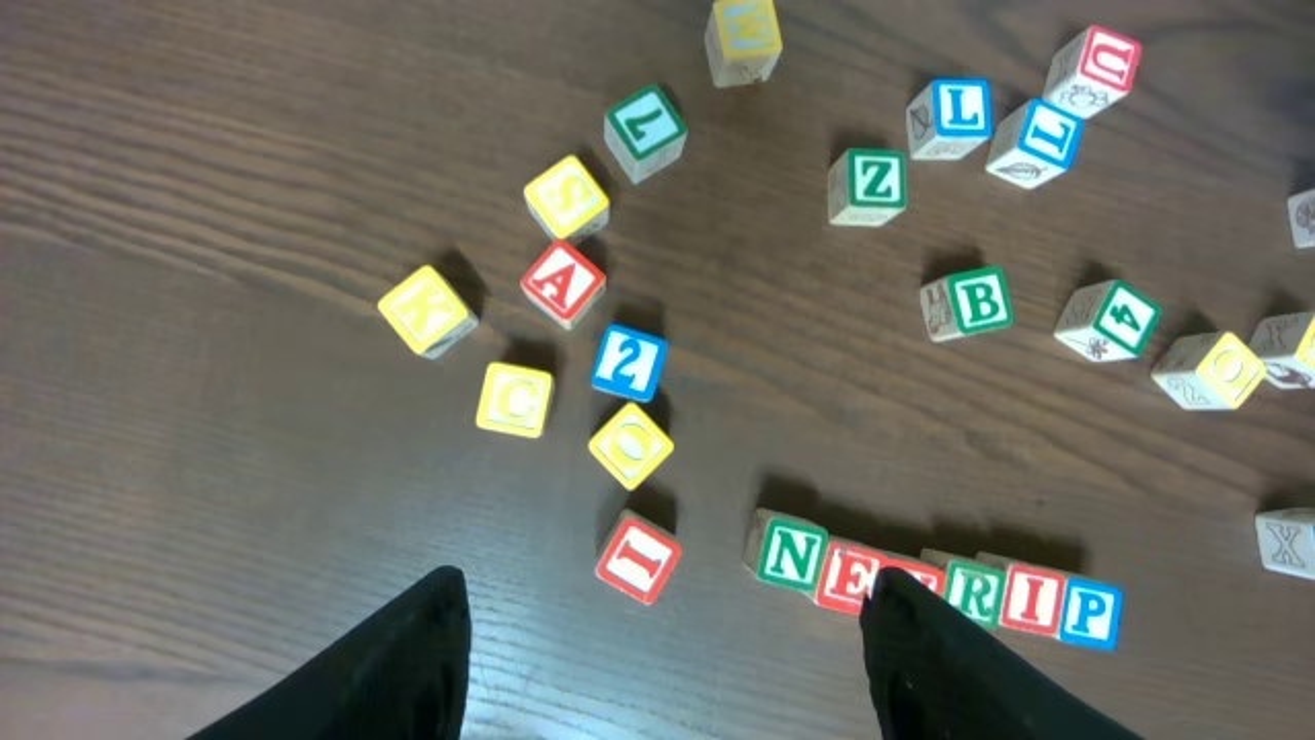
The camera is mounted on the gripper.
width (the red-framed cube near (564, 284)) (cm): 3.0
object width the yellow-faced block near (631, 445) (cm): 3.0
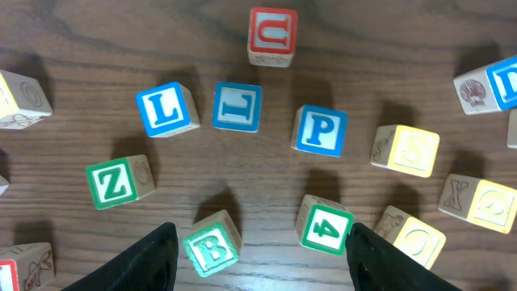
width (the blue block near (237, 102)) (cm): 3.0
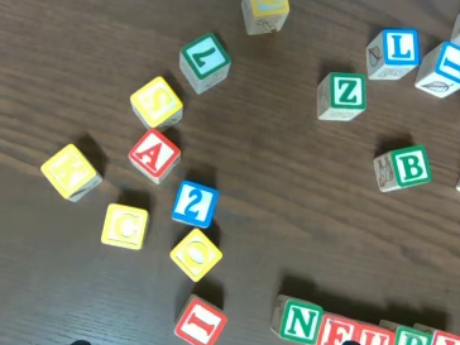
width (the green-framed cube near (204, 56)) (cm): 3.8
